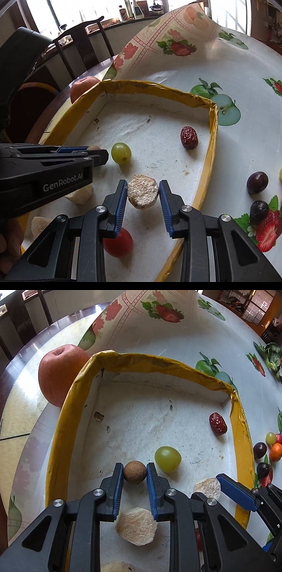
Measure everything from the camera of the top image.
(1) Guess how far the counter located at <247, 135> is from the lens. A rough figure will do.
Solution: 15 centimeters.
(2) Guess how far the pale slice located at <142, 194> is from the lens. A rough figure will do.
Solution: 11 centimeters.
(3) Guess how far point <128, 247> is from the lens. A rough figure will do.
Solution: 9 centimeters.
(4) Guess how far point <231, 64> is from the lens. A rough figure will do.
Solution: 20 centimeters.
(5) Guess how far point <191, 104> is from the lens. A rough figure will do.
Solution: 17 centimeters.
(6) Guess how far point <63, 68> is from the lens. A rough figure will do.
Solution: 84 centimeters.
